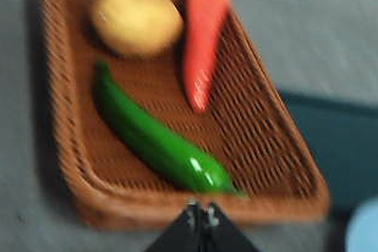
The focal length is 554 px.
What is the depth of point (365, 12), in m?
0.889
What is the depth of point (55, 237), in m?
0.347
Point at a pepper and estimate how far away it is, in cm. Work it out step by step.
Pixel: (157, 139)
Edge pixels: (142, 159), (169, 128)
Span in the image = sqrt((169 - 142)^2 + (159 - 128)^2) = 41 px
Actual span: about 3.0 cm
Distance = focal length * actual span / span in the image = 554 * 3.0 / 41 = 40.5 cm
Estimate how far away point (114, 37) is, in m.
0.464
